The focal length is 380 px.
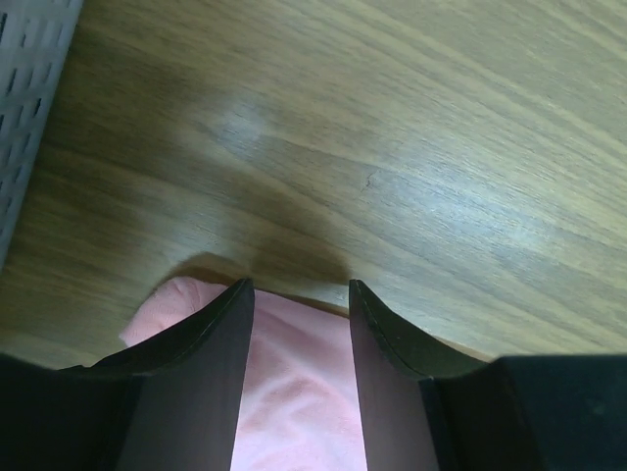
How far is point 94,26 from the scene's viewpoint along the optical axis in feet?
0.398

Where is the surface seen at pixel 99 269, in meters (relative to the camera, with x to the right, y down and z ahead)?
(-0.084, 0.011, 0.148)

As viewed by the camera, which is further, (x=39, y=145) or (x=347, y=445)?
(x=347, y=445)

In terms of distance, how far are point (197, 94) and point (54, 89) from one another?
4.5cm

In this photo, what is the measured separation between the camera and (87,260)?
0.147 metres

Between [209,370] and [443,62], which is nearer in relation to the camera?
[209,370]

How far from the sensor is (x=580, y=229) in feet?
0.512

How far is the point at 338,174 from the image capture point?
0.142m

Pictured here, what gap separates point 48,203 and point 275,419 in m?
0.127

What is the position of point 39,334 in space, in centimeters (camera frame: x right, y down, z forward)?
(-11.3, 3.8, 15.5)

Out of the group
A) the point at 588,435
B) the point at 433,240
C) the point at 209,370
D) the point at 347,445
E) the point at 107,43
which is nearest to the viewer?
the point at 588,435

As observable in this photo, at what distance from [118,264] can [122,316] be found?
0.075ft

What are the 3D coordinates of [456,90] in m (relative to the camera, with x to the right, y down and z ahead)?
(0.050, -0.053, 0.135)

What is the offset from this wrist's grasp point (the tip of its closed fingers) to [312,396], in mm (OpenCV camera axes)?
(5, 50, 19)

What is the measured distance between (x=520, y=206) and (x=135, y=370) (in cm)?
14.6

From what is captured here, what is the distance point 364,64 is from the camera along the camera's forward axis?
5.13 inches

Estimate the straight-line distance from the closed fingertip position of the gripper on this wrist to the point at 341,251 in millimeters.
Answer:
22

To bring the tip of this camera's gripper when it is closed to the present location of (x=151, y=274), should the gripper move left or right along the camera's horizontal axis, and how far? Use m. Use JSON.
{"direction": "left", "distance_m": 0.058}

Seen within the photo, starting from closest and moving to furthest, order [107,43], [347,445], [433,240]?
[107,43] → [433,240] → [347,445]

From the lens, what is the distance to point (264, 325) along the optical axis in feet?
0.511

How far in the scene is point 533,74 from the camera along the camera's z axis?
0.135 m

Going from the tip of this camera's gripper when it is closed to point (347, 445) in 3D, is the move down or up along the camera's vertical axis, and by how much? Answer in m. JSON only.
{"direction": "down", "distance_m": 0.078}

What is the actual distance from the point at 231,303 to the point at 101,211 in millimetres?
67

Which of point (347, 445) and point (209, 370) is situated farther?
point (347, 445)

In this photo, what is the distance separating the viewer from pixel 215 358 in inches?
3.57

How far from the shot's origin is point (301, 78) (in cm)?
13.0

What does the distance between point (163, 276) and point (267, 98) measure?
0.079 metres
